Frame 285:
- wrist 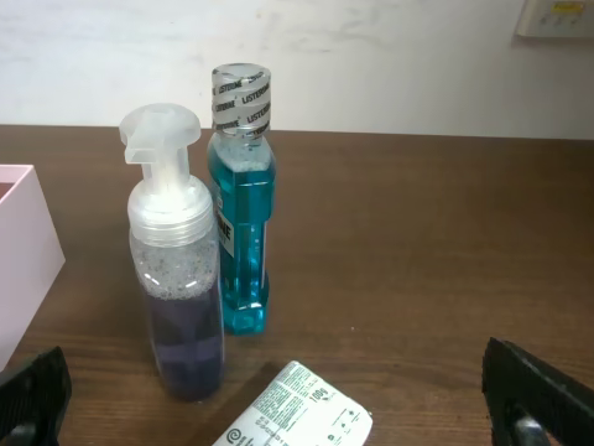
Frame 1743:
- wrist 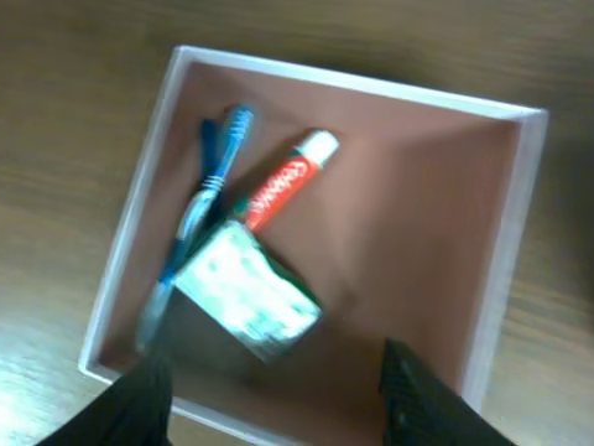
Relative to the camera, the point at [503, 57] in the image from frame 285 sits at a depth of 572 mm.
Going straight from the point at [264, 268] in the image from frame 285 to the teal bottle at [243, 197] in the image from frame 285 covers 60 mm.
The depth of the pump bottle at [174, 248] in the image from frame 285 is 181 mm.
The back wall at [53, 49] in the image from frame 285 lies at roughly 510 mm from the camera.
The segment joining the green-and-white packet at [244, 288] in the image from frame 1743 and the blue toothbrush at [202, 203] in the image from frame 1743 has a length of 70 mm.
